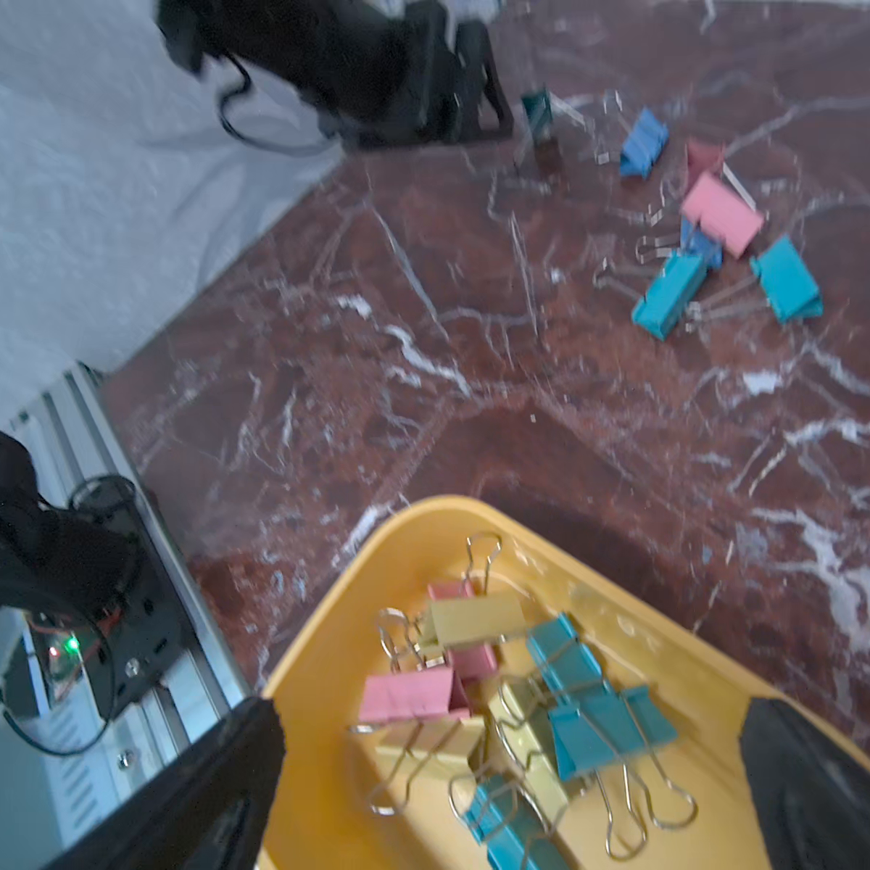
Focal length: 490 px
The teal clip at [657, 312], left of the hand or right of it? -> Right.
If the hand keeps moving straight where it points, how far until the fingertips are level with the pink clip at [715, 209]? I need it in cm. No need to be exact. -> 30 centimetres.
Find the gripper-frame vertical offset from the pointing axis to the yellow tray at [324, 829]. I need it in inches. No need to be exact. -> Down by 6 inches.
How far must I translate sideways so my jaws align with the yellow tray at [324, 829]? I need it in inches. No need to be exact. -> Left by 3 inches.
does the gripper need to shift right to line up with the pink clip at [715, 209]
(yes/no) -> Yes.
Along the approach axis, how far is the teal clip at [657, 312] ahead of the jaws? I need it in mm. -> 258 millimetres.
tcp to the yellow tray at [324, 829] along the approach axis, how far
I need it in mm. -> 63 millimetres.
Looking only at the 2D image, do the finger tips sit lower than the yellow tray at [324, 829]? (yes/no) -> No.
